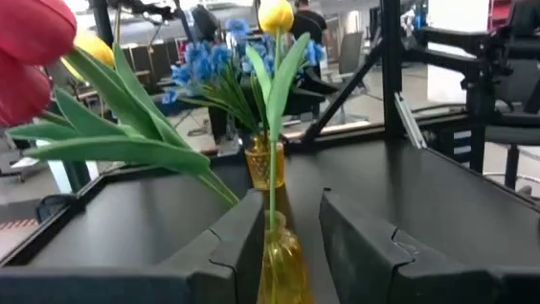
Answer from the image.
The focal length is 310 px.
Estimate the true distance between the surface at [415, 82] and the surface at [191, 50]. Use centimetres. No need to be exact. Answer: ~558 centimetres
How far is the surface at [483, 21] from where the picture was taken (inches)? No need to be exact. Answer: ~149 inches
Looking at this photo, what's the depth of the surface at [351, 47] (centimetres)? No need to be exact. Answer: ~370 centimetres
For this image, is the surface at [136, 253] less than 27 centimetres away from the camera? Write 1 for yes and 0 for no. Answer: 0
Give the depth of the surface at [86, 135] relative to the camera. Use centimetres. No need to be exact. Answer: ~15 centimetres
